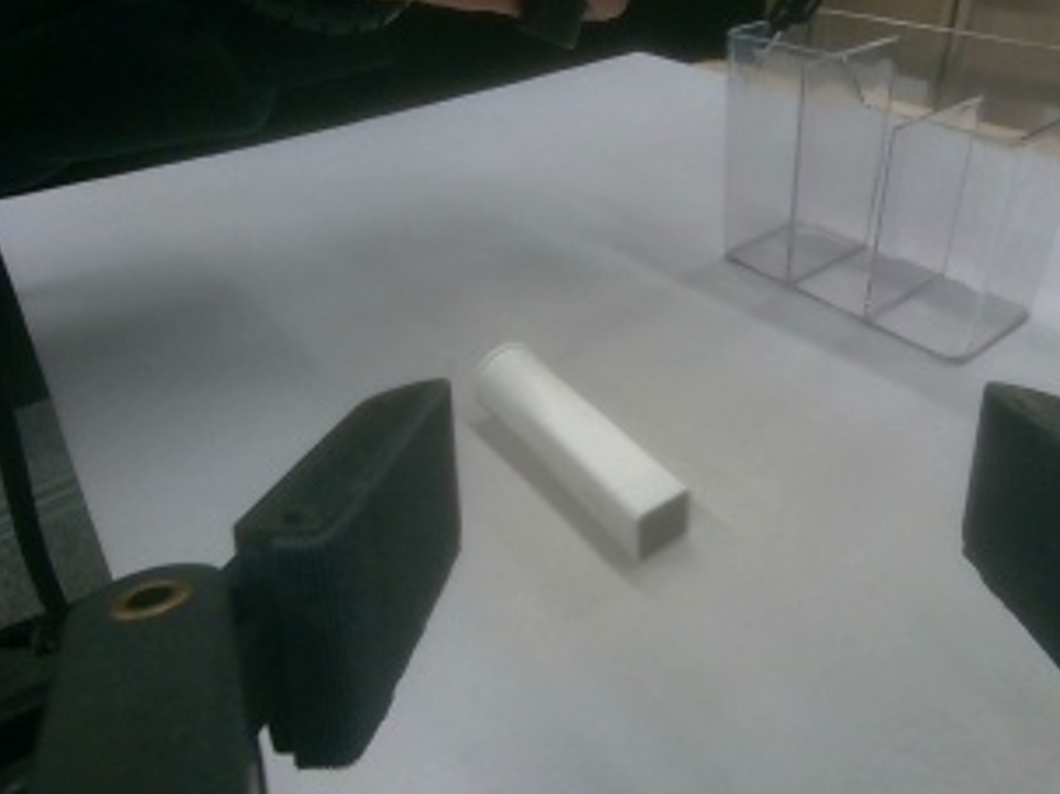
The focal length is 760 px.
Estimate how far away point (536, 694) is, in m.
0.184
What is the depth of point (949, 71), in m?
0.300
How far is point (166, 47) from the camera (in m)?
0.267
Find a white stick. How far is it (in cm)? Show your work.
Location: (582, 445)
Edge pixels: (553, 474), (607, 420)
Span in pixels = sqrt((607 - 553)**2 + (474 - 420)**2) = 76 px
Actual span ~ 2.4 cm
Distance from the camera = focal length * actual span / span in pixels = 760 * 2.4 / 76 = 24.0 cm
